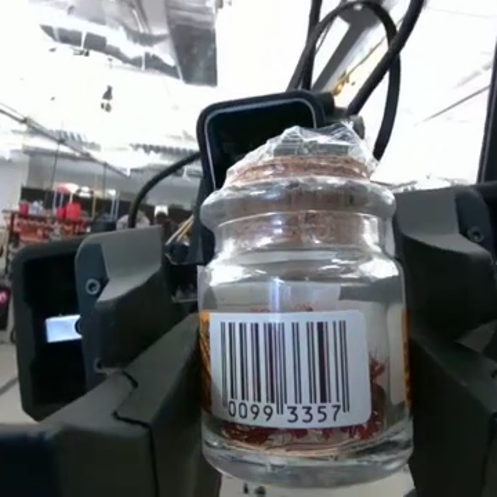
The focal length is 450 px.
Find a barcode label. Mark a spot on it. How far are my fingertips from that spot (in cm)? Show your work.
Where the fingertips would meet: pixel (293, 330), depth ≈ 11.0 cm
Barcode label: pixel (290, 356), depth ≈ 7.6 cm
Ahead = object depth − fingertip depth = 7.6 − 11.0 = -3.4 cm
Right of the fingertips ≈ -0.4 cm
Down from the fingertips ≈ -0.1 cm
Total distance = √(ahead² + right² + down²) = √((-3.4)² + (-0.4)² + (-0.1)²) = 3.4 cm
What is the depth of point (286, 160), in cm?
9.0
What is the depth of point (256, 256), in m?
0.084
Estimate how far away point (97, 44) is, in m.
4.658
